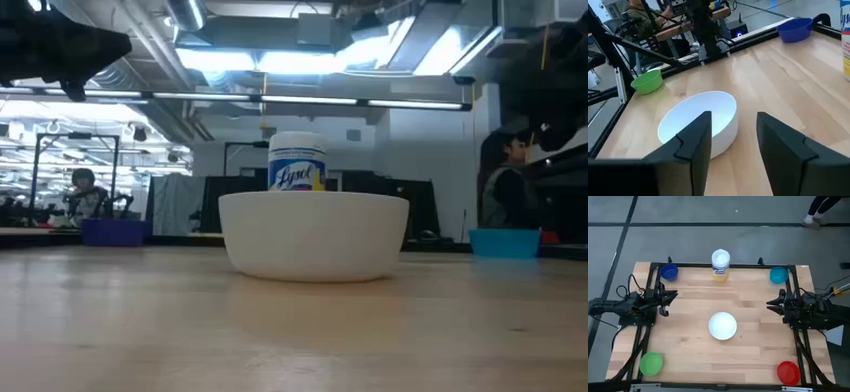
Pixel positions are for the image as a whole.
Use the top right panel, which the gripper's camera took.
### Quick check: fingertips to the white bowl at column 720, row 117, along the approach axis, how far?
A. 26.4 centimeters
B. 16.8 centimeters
A

